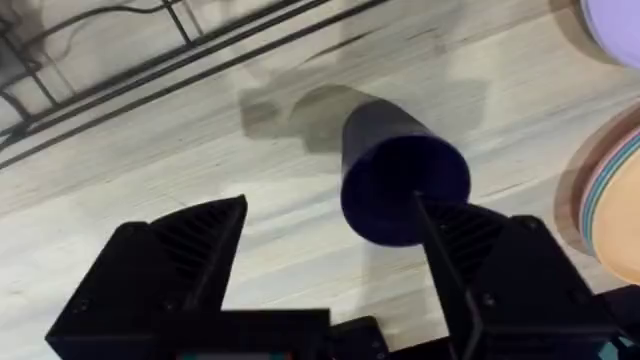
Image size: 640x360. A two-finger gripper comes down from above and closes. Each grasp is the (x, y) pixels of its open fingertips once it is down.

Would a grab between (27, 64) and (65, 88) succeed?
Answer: No

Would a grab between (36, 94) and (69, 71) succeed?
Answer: Yes

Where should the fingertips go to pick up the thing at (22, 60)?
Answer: [[34, 87], [59, 66]]

